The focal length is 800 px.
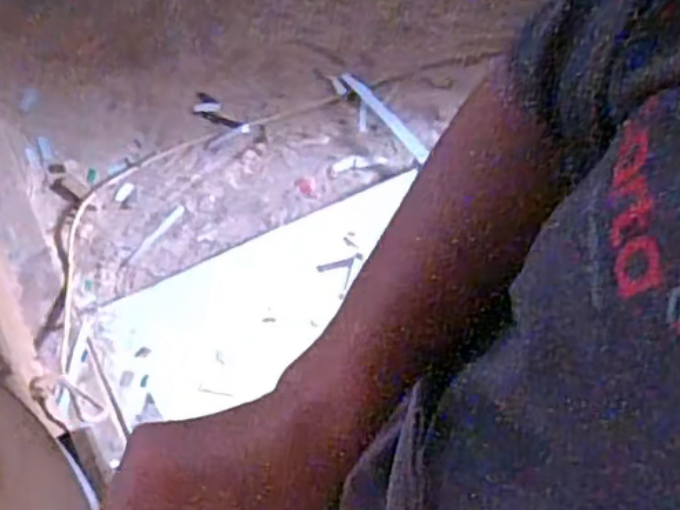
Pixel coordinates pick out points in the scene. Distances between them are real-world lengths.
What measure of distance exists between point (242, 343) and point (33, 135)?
59.4 cm

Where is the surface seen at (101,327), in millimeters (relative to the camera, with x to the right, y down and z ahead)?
(-445, 134, 1427)

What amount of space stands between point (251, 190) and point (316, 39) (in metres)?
0.31

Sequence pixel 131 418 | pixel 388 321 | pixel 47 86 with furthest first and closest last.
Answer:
1. pixel 47 86
2. pixel 131 418
3. pixel 388 321

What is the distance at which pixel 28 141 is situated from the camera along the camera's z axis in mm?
1532

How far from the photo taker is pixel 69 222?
1507 mm

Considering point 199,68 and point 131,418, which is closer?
point 131,418

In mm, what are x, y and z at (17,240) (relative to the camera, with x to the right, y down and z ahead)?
(-612, -29, 1440)

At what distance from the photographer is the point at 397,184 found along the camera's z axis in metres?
1.62

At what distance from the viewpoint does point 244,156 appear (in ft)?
5.41

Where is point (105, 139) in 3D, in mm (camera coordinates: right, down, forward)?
(-480, -234, 1590)

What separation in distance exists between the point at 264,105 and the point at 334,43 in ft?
0.61

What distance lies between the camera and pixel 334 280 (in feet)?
4.99

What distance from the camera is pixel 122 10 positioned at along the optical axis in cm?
149.5

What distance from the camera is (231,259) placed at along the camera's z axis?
152.2 centimetres

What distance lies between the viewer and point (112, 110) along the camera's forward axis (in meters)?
1.59

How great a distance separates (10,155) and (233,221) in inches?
18.02

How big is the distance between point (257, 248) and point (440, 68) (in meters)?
0.52

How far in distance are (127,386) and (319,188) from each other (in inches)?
21.36

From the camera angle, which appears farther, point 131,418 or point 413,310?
point 131,418

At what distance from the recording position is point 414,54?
1.65 m

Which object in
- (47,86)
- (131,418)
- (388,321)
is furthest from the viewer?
(47,86)
